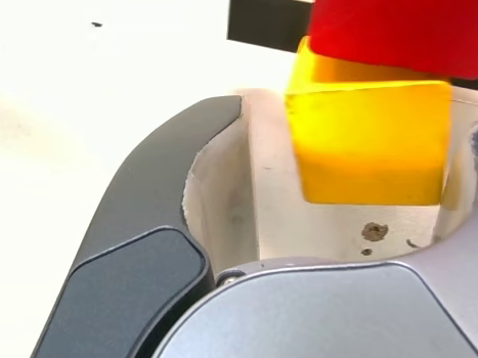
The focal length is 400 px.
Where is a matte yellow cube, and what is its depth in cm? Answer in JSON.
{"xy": [370, 124], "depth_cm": 10.3}
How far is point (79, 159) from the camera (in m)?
0.202
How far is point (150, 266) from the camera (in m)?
0.067
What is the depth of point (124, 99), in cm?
17.2
